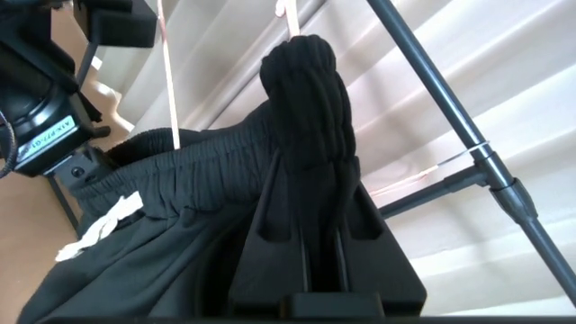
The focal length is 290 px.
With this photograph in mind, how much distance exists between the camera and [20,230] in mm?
958

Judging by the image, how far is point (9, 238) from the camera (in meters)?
0.93

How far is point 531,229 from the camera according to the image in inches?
15.88

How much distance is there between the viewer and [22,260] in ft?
3.04

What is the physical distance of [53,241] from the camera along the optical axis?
1003mm

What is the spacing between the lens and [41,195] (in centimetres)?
104.0

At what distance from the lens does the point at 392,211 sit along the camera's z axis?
431mm

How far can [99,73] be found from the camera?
4.322ft
